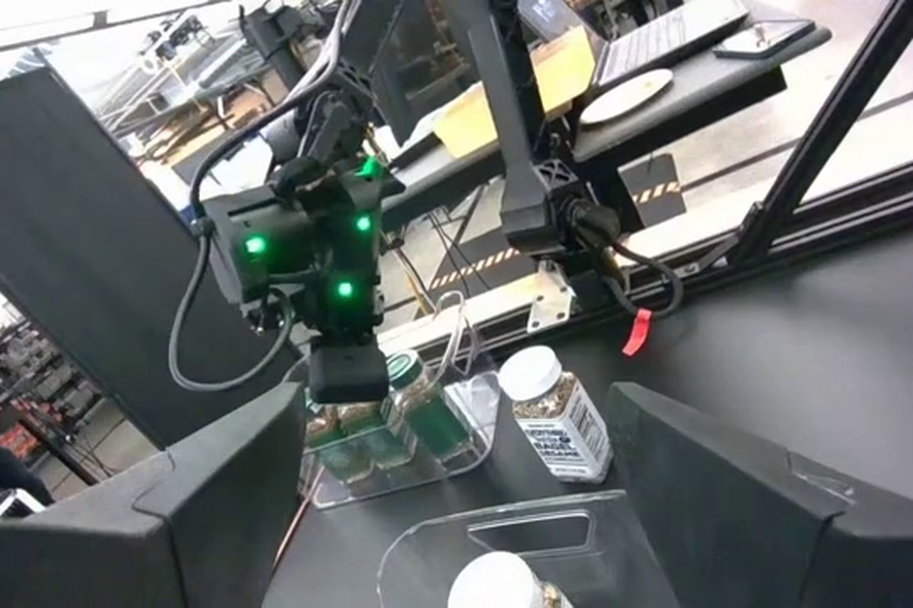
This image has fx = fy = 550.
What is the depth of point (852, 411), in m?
0.346
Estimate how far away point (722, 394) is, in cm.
41.5
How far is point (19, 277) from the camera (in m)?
1.379
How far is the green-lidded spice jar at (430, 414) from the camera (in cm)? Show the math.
Physical size ≈ 11.2 cm
Opposite edges: (392, 357), (457, 454)
Apparent size = √((457 − 392)² + (454 − 357)²) = 117 px
Distance = focal length × physical size / apparent size = 550 × 11.2 / 117 = 52.6 cm
